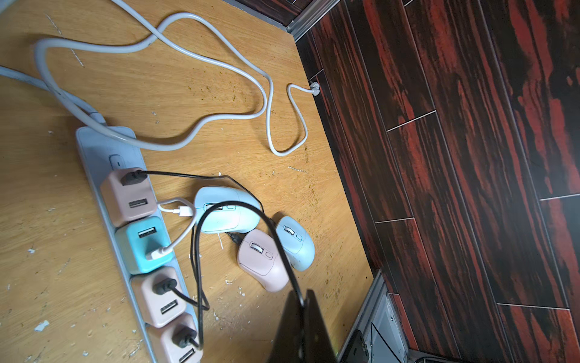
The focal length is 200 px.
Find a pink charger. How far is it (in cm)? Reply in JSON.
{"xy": [165, 340], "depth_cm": 16.1}
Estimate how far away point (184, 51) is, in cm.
30.4
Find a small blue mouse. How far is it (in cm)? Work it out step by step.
Position in the image: (294, 242)
Endpoints: (285, 216), (308, 267)
Apparent size = sqrt((308 - 285)**2 + (267 - 216)**2) = 56 px
Actual size ~ 9.7 cm
Depth = focal length * actual size / apparent size = 200 * 9.7 / 56 = 34.6 cm
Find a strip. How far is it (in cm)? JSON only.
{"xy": [94, 151], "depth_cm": 18.7}
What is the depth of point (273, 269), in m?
0.301
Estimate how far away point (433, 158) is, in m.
0.482
